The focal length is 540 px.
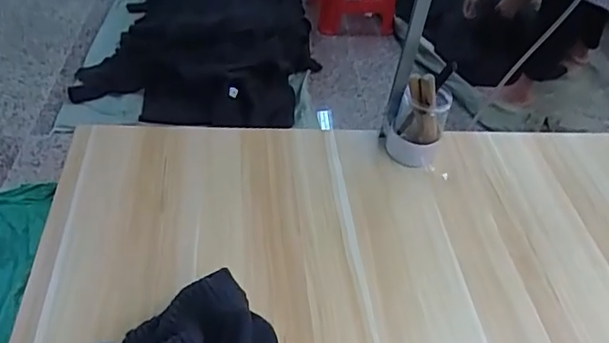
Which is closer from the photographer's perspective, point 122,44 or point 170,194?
point 170,194

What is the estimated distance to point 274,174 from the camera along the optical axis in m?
0.85

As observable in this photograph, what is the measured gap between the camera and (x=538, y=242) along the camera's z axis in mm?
750

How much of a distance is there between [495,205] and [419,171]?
12.3cm

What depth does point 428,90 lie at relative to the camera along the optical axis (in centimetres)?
80.7

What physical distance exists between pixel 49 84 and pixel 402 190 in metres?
1.65

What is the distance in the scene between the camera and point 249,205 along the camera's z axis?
0.84 meters

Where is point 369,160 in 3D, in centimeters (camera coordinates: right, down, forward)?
(10.9, -1.8, 91.4)

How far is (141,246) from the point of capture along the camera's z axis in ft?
2.49

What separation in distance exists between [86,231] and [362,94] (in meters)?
1.68

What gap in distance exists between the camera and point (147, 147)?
32.79 inches

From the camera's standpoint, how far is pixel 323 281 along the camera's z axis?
0.69 m

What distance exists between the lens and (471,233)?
758 millimetres

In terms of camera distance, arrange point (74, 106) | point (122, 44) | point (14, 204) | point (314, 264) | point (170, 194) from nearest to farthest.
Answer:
1. point (314, 264)
2. point (170, 194)
3. point (14, 204)
4. point (74, 106)
5. point (122, 44)

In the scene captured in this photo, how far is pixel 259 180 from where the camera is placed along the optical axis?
2.762 feet

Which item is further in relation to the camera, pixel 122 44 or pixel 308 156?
pixel 122 44

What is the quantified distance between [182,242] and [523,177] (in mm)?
522

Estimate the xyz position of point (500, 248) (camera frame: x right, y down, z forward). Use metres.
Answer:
(0.270, 0.106, 0.747)

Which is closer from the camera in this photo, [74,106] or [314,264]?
[314,264]

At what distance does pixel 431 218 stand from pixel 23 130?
1.55 m

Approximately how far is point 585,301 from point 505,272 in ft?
0.32

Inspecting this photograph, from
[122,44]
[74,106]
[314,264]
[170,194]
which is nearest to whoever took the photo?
[314,264]

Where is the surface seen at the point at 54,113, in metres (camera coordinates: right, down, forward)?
(-0.873, -0.202, 1.904)
